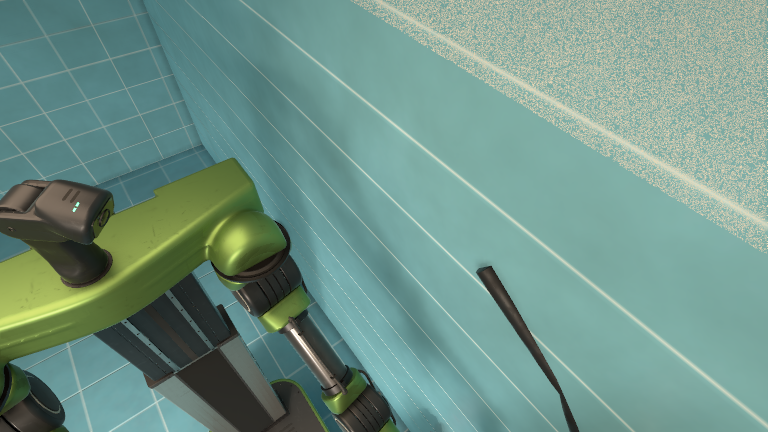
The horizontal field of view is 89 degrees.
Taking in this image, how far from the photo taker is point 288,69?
1125mm

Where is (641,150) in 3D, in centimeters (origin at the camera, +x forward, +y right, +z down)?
(43.3, 28.3, -7.2)

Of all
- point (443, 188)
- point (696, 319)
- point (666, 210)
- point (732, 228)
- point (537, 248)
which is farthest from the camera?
point (443, 188)

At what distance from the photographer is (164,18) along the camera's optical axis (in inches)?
87.51

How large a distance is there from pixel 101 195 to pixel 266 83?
3.129ft

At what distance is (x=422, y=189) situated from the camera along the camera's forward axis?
840 millimetres

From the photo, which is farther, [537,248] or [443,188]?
[443,188]

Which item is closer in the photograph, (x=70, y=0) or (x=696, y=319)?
(x=696, y=319)

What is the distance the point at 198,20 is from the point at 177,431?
1962 mm

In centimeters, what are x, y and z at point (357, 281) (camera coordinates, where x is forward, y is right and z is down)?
(154.7, -10.4, 25.7)

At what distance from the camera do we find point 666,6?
1.169 ft

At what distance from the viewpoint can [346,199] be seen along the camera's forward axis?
1230 millimetres

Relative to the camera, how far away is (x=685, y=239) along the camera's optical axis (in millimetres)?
439

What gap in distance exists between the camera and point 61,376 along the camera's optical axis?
2151mm

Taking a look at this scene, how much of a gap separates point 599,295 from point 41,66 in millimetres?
3194

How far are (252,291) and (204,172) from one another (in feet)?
0.775

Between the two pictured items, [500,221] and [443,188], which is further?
[443,188]

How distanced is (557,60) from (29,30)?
3.018 m

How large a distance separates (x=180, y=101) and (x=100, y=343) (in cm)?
180.8

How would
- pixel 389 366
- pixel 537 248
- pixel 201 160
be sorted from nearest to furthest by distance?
pixel 537 248
pixel 389 366
pixel 201 160

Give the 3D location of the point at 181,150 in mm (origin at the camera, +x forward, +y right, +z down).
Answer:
(3328, -1709, -553)

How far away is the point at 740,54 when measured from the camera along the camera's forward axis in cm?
33.1

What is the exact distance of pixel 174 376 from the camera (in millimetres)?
1075
